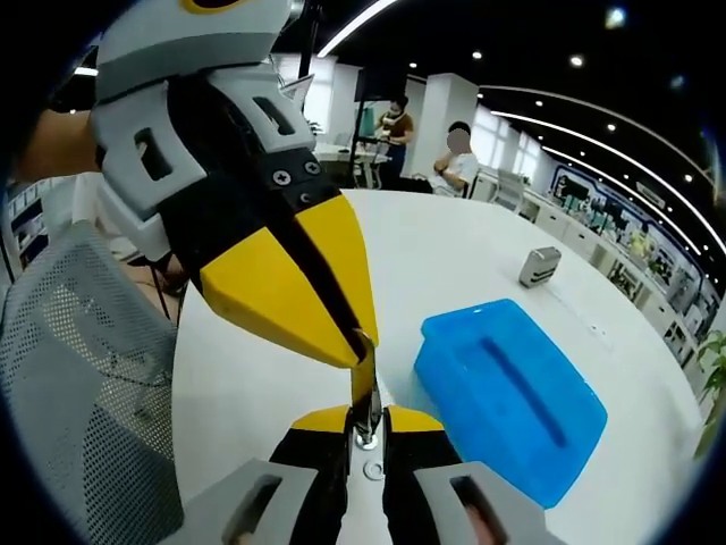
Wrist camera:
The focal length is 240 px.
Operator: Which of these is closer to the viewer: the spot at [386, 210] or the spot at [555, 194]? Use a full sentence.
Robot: Depth-wise, of the spot at [386, 210] and the spot at [555, 194], the nearer is the spot at [386, 210].
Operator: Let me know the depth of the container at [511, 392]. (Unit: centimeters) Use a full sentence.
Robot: The camera sees the container at [511, 392] at a depth of 18.3 centimetres.
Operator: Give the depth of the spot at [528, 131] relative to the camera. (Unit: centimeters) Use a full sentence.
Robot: The z-distance from the camera to the spot at [528, 131] is 374.1 centimetres.
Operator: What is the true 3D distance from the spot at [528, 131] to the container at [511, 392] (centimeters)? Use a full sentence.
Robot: The estimated distance from the container at [511, 392] to the spot at [528, 131] is 632.9 centimetres.
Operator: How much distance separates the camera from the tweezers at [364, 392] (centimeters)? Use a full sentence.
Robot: From where the picture was taken, the tweezers at [364, 392] is about 8.5 centimetres away.
